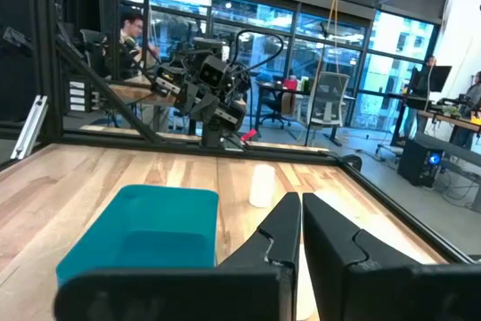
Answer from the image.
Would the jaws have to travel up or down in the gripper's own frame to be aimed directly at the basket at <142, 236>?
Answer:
down
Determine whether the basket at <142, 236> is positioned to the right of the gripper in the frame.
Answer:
No
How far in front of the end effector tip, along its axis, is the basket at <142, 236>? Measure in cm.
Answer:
23.2
